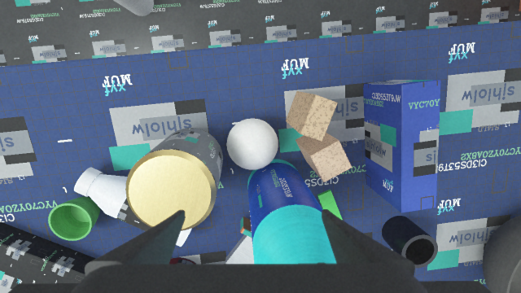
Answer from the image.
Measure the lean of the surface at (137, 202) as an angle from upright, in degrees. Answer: 90 degrees
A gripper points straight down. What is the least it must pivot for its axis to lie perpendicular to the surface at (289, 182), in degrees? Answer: 90 degrees
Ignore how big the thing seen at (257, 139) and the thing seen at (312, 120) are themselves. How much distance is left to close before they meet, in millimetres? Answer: 18 millimeters
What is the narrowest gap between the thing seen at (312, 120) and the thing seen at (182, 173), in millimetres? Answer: 84 millimeters
